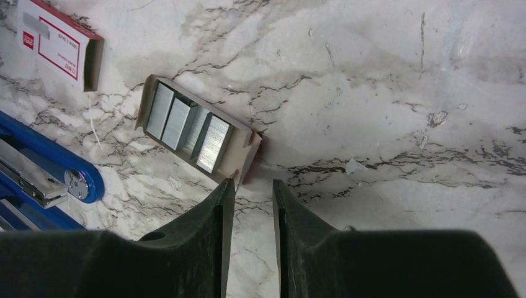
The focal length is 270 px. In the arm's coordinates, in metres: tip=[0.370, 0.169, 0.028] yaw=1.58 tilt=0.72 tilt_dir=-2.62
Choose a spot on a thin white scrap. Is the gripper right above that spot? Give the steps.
Thin white scrap: pixel (92, 130)
Spot straight below the gripper: (264, 176)
Error right in the image: about -0.147 m
Error up in the image: about 0.020 m
Image right, in the arm's axes = (cos(yaw), sin(yaw)) = (cos(1.58), sin(1.58)) = (-0.009, 1.000)
Image up, in the arm's axes = (-sin(yaw), cos(yaw)) = (-1.000, -0.009)
Move = error right * image right + error up * image up = -0.147 * (-0.009, 1.000) + 0.020 * (-1.000, -0.009) = (-0.019, -0.147) m
Target = tip + move = (0.370, 0.169) + (-0.019, -0.147) = (0.351, 0.022) m
Distance to move = sqrt((-0.019)^2 + (-0.147)^2) = 0.148 m
Lined up (within 0.02 m)? 0.148 >= 0.02, so no
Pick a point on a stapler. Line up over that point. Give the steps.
Stapler: pixel (46, 176)
Spot straight below the gripper: (264, 176)
Error right in the image: about -0.177 m
Error up in the image: about -0.015 m
Image right, in the arm's axes = (cos(yaw), sin(yaw)) = (cos(1.58), sin(1.58)) = (-0.009, 1.000)
Image up, in the arm's axes = (-sin(yaw), cos(yaw)) = (-1.000, -0.009)
Move = error right * image right + error up * image up = -0.177 * (-0.009, 1.000) + (-0.015) * (-1.000, -0.009) = (0.017, -0.177) m
Target = tip + move = (0.370, 0.169) + (0.017, -0.177) = (0.387, -0.008) m
Distance to move = sqrt(0.017^2 + (-0.177)^2) = 0.178 m
Already lined up (within 0.02 m)? 0.178 >= 0.02, so no
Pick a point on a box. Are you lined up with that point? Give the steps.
Box: pixel (62, 43)
Spot straight below the gripper: (264, 176)
Error right in the image: about -0.141 m
Error up in the image: about 0.082 m
Image right, in the arm's axes = (cos(yaw), sin(yaw)) = (cos(1.58), sin(1.58)) = (-0.009, 1.000)
Image up, in the arm's axes = (-sin(yaw), cos(yaw)) = (-1.000, -0.009)
Move = error right * image right + error up * image up = -0.141 * (-0.009, 1.000) + 0.082 * (-1.000, -0.009) = (-0.081, -0.142) m
Target = tip + move = (0.370, 0.169) + (-0.081, -0.142) = (0.289, 0.027) m
Distance to move = sqrt((-0.081)^2 + (-0.142)^2) = 0.163 m
Lined up (within 0.02 m)? 0.163 >= 0.02, so no
